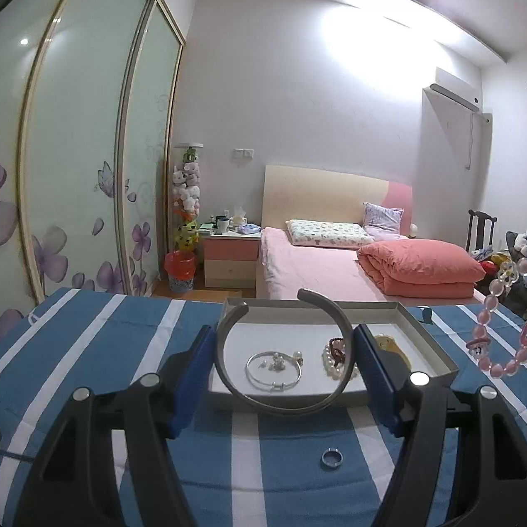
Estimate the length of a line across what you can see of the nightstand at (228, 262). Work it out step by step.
True size ≈ 46.5 cm
Opposite edges: (228, 287), (230, 231)
Size in pixels = √((230 - 228)² + (287 - 231)²) = 56 px
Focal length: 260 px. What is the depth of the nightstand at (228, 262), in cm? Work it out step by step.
Distance from the camera = focal length × true size / size in pixels = 260 × 46.5 / 56 = 215.9 cm
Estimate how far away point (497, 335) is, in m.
0.41
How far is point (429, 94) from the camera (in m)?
2.00
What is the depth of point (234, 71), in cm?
176.4
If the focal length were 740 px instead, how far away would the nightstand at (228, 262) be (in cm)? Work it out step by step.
Distance from the camera = focal length × true size / size in pixels = 740 × 46.5 / 56 = 614.5 cm
